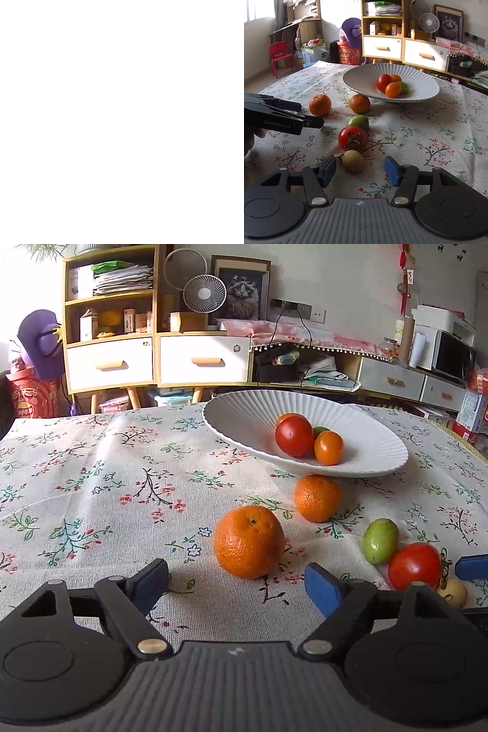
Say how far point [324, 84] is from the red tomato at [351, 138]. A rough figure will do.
238 mm
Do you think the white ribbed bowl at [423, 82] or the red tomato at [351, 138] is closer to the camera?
The red tomato
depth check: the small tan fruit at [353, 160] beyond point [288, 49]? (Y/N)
N
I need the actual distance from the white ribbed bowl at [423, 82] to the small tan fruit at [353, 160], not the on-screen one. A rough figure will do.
248 mm
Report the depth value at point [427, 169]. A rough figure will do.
150 mm
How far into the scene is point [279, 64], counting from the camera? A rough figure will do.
1913 mm
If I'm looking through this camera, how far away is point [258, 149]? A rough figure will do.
178 mm
